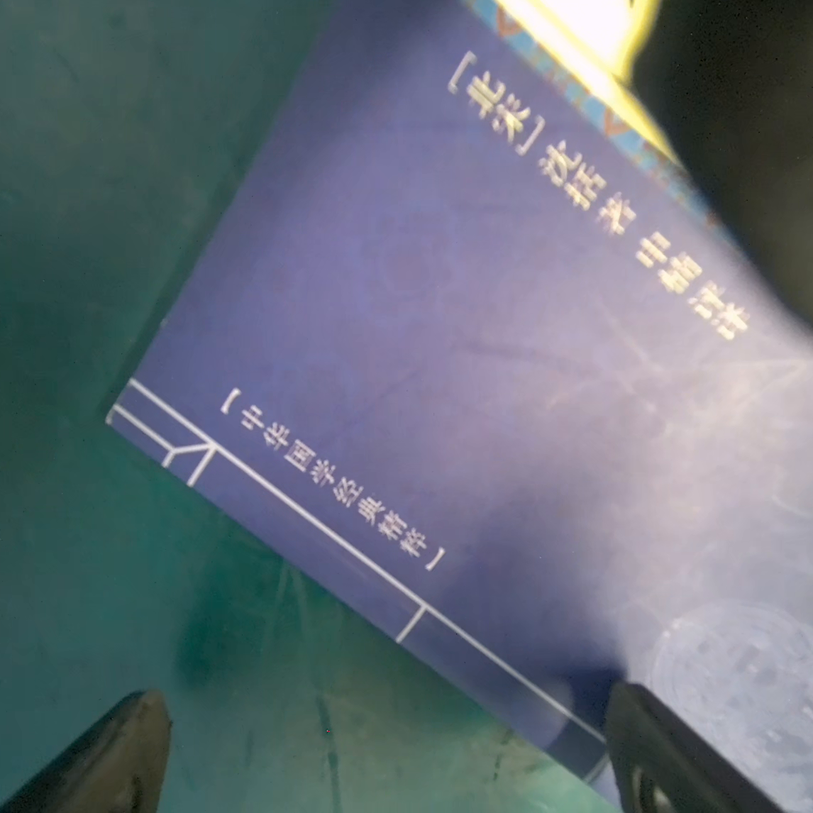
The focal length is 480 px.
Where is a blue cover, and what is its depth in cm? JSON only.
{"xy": [547, 445], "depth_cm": 9.0}
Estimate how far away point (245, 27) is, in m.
0.083
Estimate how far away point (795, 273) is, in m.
0.080
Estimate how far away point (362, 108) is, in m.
0.081
